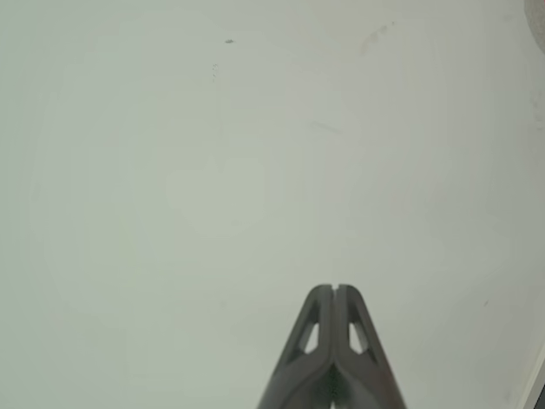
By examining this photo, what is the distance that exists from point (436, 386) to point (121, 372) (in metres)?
0.539

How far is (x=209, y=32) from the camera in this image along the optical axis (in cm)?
52.4

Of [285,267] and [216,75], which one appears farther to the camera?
[285,267]

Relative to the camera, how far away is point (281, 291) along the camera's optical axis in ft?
2.068

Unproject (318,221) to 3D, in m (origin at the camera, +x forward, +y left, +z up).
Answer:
(0.589, -0.063, -0.024)

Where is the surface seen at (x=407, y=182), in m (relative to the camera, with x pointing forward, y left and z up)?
(0.559, -0.180, 0.031)

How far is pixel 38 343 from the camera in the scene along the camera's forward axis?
0.694m

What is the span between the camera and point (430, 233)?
1.898 ft

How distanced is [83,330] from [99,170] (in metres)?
0.266

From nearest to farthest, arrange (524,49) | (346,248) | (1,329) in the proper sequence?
(524,49) < (346,248) < (1,329)

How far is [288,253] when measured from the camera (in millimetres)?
609

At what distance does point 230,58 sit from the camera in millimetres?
531

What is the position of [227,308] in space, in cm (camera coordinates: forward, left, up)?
(64.9, 7.1, -16.0)

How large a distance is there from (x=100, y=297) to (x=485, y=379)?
2.127 ft

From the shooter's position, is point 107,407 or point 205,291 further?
point 107,407

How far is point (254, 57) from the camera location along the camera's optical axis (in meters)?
0.528

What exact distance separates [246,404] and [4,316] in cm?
39.9

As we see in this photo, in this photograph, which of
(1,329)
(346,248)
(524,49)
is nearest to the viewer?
(524,49)

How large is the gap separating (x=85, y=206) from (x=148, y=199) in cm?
8.6

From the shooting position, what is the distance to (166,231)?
0.614 metres

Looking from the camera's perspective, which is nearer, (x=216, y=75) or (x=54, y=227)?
(x=216, y=75)

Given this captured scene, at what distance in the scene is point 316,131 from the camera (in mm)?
549

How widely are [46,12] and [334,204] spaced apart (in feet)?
1.295
